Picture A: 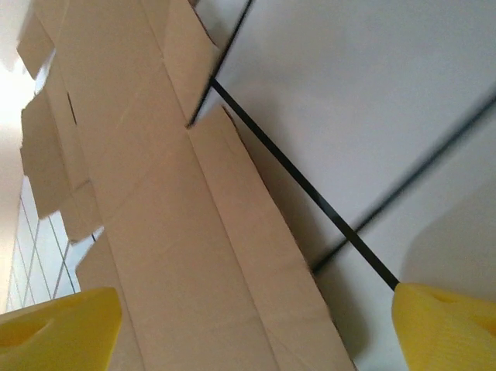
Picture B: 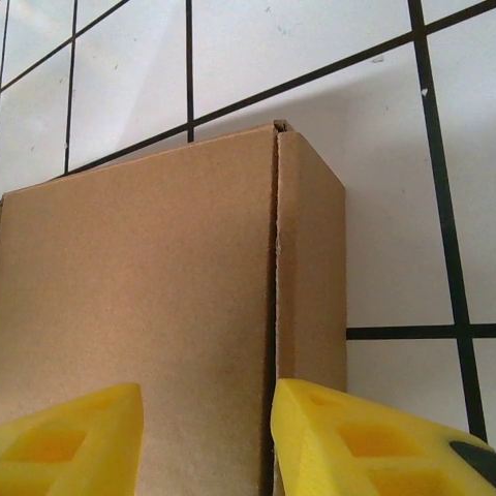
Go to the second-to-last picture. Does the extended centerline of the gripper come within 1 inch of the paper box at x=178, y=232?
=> nope
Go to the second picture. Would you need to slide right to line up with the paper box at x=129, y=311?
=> nope
